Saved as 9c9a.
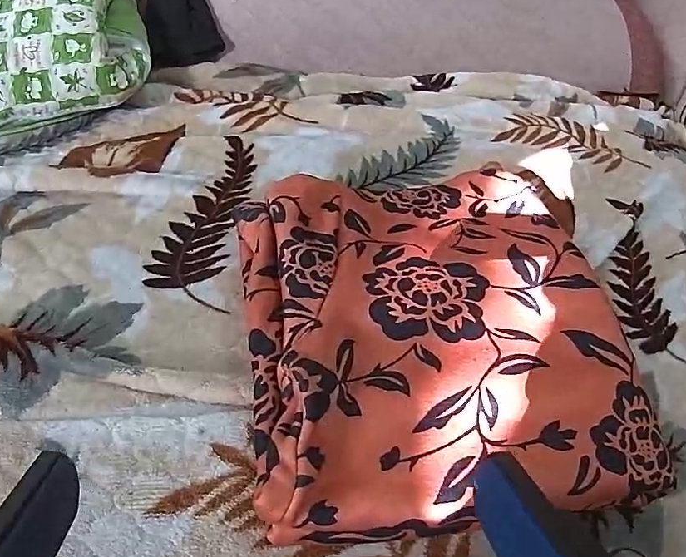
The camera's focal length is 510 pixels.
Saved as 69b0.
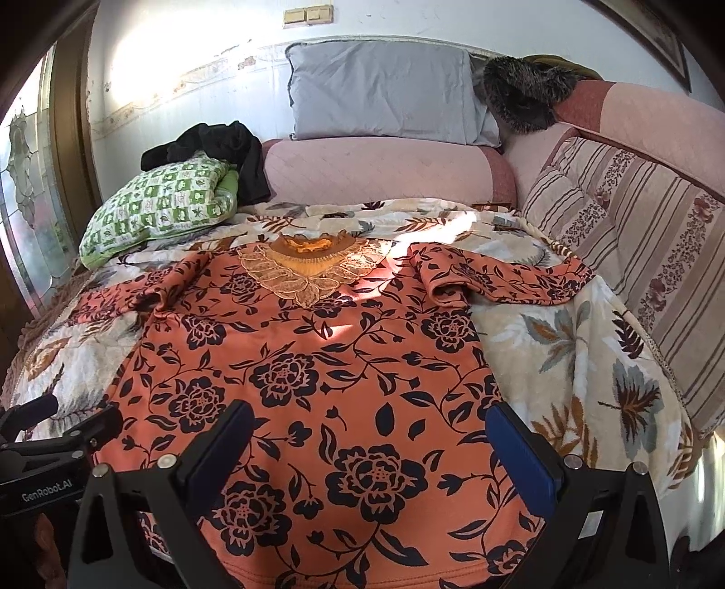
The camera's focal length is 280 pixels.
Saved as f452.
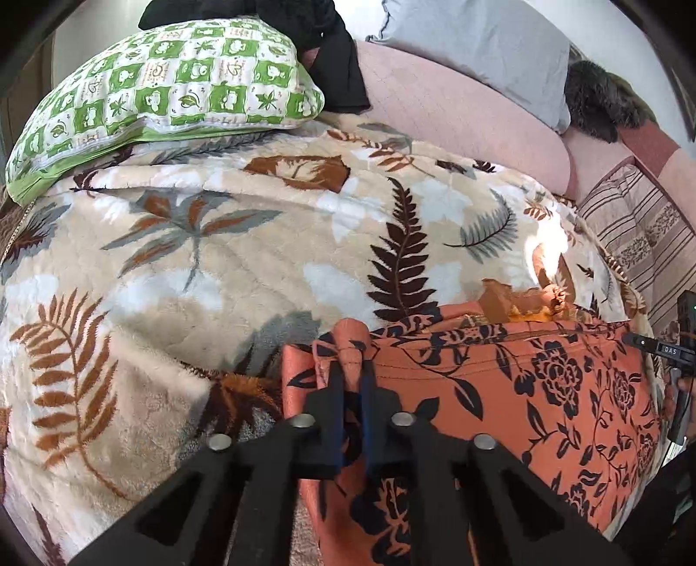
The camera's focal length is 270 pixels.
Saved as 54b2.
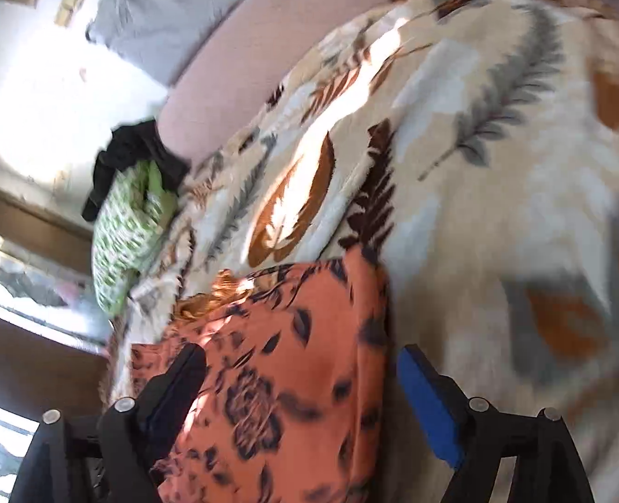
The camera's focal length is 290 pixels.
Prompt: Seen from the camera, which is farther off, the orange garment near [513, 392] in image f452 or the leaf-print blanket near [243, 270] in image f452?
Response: The leaf-print blanket.

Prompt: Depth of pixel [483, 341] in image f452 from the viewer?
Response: Approximately 175 mm.

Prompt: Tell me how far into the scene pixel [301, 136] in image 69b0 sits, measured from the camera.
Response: Approximately 679 mm.

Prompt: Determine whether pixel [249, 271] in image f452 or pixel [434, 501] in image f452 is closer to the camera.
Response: Pixel [434, 501] in image f452.

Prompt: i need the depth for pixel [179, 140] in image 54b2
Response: Approximately 555 mm.

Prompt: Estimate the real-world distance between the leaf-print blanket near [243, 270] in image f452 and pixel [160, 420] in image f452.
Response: Approximately 121 mm.

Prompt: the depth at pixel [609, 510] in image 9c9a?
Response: Approximately 245 mm.

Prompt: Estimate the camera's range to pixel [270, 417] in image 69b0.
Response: Approximately 239 mm.

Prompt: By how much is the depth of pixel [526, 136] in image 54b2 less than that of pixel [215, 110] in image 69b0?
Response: 549 mm.

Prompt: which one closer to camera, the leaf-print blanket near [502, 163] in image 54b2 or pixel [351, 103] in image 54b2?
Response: The leaf-print blanket near [502, 163] in image 54b2.

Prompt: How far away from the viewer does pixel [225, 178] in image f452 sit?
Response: Approximately 223 mm.

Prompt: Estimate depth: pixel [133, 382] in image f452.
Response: Approximately 115 mm.

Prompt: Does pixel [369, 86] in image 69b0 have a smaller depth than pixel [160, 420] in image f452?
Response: No.

